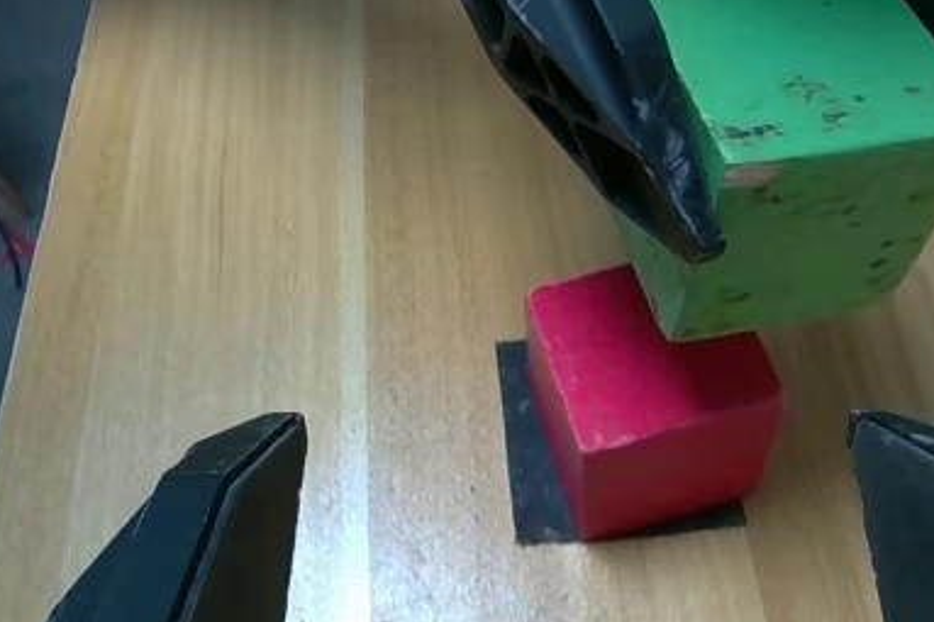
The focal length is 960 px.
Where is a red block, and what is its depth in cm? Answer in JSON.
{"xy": [652, 396], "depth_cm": 18.1}
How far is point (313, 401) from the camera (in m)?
0.233
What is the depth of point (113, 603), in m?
0.086
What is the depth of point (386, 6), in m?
0.318
